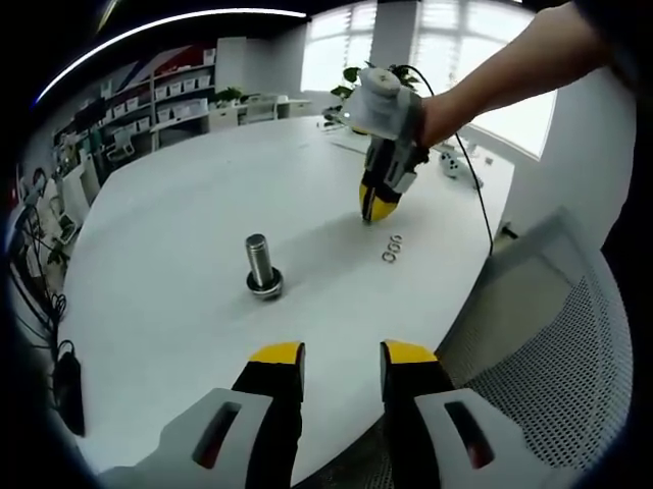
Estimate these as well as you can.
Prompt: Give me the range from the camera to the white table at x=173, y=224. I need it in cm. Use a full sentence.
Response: From the viewpoint of this photo, the white table at x=173, y=224 is 28.4 centimetres away.

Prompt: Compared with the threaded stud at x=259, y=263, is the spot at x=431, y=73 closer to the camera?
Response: No.

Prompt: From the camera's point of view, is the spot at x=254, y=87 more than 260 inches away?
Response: No.

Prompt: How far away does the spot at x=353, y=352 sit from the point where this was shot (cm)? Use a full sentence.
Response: Seen from the camera, the spot at x=353, y=352 lies at a depth of 17.6 centimetres.

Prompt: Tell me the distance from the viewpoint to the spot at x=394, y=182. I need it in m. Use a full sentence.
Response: In this image, the depth of the spot at x=394, y=182 is roughly 0.249 metres.

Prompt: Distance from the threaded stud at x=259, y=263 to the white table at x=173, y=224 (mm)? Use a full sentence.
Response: The distance from the white table at x=173, y=224 to the threaded stud at x=259, y=263 is 235 millimetres.

